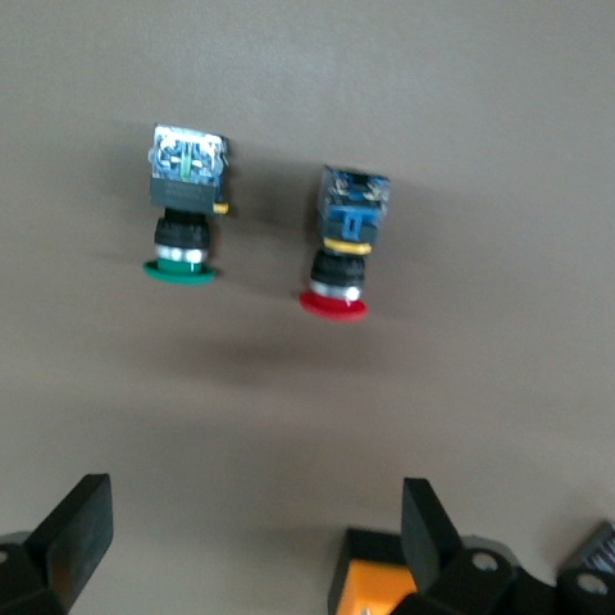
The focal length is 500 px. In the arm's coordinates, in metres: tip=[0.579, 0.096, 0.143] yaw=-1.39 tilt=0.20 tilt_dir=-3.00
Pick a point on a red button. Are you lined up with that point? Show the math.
Red button: at (341, 245)
Where the gripper would land: (275, 333)
Error right in the image ≈ 0.036 m
Error up in the image ≈ 0.062 m
Image right, in the arm's axes = (cos(yaw), sin(yaw)) = (cos(-1.39), sin(-1.39)) = (0.180, -0.984)
Image up, in the arm's axes = (-sin(yaw), cos(yaw)) = (0.984, 0.180)
Move = error right × image right + error up × image up = 0.036 × (0.180, -0.984) + 0.062 × (0.984, 0.180) = (0.067, -0.024) m
New position = tip + move = (0.579, 0.096) + (0.067, -0.024) = (0.646, 0.072) m
Length of the move = √(0.067² + (-0.024)²) = 0.071 m
Lined up (within 0.02 m)? 0.071 ≥ 0.02, so no
